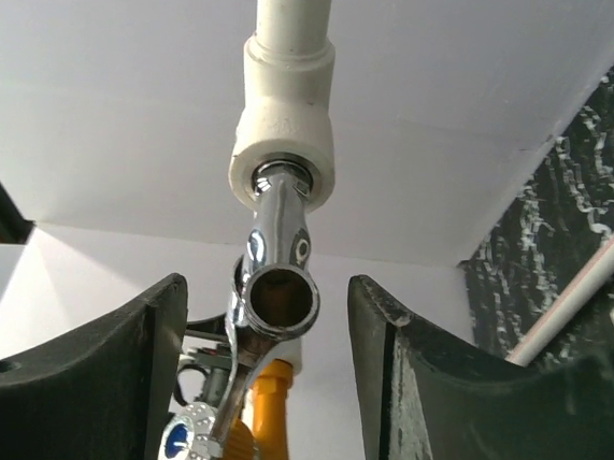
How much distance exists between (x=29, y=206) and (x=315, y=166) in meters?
1.008

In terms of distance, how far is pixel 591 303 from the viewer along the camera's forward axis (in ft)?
1.859

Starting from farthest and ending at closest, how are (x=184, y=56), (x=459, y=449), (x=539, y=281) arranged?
(x=539, y=281), (x=184, y=56), (x=459, y=449)

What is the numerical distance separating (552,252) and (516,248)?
10.4 cm

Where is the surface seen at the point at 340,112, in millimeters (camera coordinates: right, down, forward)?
(49, -177, 703)

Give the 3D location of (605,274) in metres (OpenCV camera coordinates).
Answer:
(0.336, 0.050, 0.533)

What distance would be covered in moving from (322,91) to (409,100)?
543mm

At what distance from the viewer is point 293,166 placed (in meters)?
0.157

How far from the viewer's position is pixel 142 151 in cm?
80.5

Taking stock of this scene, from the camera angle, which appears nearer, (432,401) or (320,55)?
(432,401)

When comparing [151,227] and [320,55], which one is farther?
[151,227]

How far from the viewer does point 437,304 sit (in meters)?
0.988

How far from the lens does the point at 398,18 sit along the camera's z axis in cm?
57.8

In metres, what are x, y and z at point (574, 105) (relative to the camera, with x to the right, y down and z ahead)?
(0.365, -0.169, 0.644)

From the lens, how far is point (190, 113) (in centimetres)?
72.7

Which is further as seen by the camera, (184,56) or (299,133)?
(184,56)

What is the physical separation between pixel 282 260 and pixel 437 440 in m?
0.074

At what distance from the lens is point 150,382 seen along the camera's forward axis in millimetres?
107

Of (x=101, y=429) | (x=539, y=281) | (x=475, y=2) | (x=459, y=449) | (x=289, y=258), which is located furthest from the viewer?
(x=539, y=281)

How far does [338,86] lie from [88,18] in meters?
0.349

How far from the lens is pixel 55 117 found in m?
0.755

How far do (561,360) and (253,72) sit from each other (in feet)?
2.014

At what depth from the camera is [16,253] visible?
1.059 metres
